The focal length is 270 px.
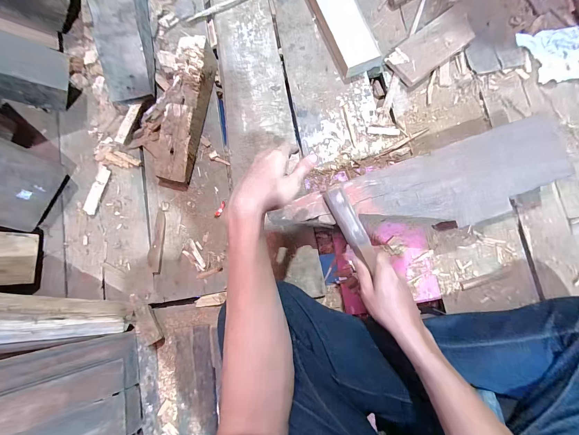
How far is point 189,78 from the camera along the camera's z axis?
0.540 meters

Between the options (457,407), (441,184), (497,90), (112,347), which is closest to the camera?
(457,407)

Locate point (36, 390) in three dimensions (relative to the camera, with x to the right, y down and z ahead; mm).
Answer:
(-393, 268, 412)

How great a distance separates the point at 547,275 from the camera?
517mm

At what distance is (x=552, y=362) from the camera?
1.238 ft

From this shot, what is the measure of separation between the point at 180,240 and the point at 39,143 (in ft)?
1.337

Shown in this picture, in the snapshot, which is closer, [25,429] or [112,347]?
[25,429]

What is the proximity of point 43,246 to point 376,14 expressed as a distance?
0.894m

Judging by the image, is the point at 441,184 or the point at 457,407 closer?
the point at 457,407

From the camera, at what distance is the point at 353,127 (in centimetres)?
57.2

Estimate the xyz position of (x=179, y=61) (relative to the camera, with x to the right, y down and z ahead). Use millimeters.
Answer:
(-225, -318, 543)

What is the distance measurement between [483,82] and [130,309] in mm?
875

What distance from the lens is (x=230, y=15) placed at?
629mm

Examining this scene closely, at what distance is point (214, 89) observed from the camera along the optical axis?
24.05 inches

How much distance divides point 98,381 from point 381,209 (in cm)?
58.6

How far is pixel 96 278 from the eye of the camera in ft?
1.818

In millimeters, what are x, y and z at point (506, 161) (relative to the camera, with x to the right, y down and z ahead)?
(377, -97, 462)

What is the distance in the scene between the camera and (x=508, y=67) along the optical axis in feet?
1.879

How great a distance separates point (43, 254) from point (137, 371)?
315 millimetres

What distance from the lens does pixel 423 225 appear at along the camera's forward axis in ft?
1.760

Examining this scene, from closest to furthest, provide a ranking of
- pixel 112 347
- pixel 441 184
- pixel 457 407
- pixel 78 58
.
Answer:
pixel 457 407
pixel 441 184
pixel 112 347
pixel 78 58

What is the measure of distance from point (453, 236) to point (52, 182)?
2.691ft

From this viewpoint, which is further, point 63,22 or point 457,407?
point 63,22
